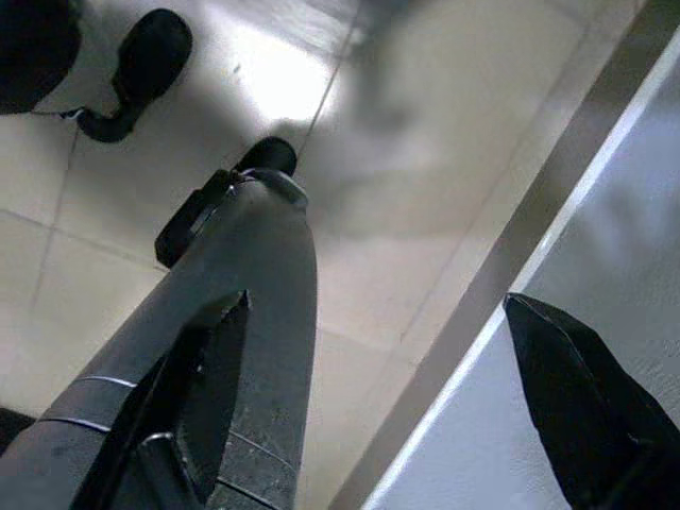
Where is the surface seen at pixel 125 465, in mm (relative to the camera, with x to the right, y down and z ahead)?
(-32, 32, 63)

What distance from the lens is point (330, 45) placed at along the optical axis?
0.58 meters

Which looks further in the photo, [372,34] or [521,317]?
[372,34]

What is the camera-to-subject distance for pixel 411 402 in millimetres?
722

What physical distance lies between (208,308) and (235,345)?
1.2 cm

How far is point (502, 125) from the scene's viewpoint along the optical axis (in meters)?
0.64

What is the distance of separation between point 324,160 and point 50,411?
55.2cm

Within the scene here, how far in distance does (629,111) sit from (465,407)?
0.46m

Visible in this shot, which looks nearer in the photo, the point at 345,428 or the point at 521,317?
the point at 521,317

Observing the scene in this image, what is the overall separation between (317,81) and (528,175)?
1.144 feet

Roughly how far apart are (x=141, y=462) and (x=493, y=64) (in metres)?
0.66

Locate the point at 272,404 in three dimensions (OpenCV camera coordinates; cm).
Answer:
(-2.2, 5.1, 13.8)

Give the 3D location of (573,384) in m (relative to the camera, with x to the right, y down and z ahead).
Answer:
(0.045, 0.026, 0.083)

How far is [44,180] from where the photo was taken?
0.60m

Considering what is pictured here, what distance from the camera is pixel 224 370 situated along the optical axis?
0.09m

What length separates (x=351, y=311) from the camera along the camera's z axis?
0.76 m

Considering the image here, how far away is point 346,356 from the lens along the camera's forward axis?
2.569ft

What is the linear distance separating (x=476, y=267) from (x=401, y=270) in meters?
0.12

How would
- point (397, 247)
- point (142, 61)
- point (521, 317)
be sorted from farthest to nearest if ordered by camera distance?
point (397, 247), point (142, 61), point (521, 317)

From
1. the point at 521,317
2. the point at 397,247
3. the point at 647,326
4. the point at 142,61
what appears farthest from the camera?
the point at 397,247

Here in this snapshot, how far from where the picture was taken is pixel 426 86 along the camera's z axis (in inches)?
24.24

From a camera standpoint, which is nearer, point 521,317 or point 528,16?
point 521,317

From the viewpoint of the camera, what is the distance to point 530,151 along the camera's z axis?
644mm
